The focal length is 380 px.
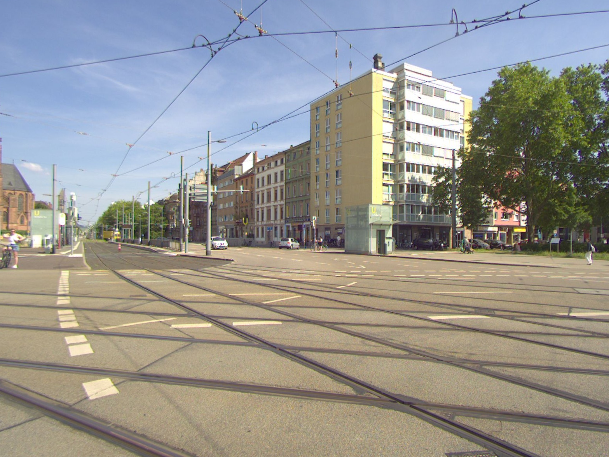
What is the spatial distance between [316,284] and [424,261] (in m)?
11.7

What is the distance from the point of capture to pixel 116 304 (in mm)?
8724

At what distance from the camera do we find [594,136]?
3910 centimetres

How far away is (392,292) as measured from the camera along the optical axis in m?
10.6

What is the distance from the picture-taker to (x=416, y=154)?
5309cm

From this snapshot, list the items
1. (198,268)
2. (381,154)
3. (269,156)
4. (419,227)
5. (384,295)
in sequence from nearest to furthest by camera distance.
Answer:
(384,295) → (198,268) → (381,154) → (419,227) → (269,156)

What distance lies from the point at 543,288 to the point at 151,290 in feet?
38.1

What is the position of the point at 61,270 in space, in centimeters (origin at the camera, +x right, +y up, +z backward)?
(-1058, -178, -1655)

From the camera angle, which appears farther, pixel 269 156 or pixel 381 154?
pixel 269 156

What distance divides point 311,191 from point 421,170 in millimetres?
17635

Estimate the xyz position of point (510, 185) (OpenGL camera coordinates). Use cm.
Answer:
(2249, 454, -4209)

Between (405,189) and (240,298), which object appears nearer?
(240,298)

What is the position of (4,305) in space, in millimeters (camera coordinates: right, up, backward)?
(-6884, -1683, -8663)

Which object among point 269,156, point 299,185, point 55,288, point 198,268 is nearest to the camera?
point 55,288

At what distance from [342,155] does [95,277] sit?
4512 centimetres

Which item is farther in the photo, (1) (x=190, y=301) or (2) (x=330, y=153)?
(2) (x=330, y=153)

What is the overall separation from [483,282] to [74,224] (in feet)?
99.4

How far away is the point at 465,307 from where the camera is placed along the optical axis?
8421mm

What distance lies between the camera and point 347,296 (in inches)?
386

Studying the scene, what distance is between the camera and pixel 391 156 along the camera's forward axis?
173ft

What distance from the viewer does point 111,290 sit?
1080cm

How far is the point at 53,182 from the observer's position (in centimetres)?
3237

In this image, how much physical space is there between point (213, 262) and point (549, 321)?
18297mm
